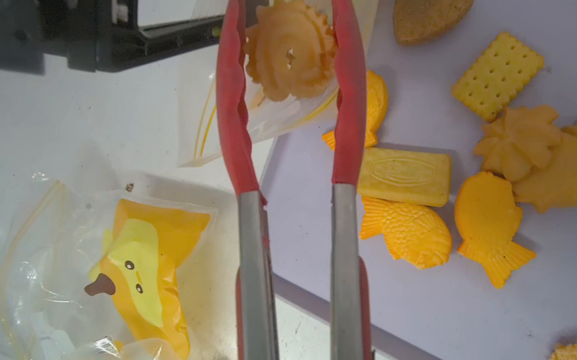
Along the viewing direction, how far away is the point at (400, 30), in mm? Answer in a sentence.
The point at (400, 30) lies at roughly 242 millimetres from the camera.

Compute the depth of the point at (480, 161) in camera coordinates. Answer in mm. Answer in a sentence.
From the lens, the point at (480, 161) is about 219 millimetres away.

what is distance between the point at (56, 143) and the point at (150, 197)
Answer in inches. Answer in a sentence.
The Euclidean distance from the point at (56, 143) to the point at (150, 197) measures 5.9 inches.

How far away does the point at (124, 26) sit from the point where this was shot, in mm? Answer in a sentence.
The depth of the point at (124, 26) is 131 millimetres.

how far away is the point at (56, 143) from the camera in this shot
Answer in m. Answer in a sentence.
The z-distance from the camera to the point at (56, 143) is 0.352 metres.

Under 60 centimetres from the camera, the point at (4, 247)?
Yes

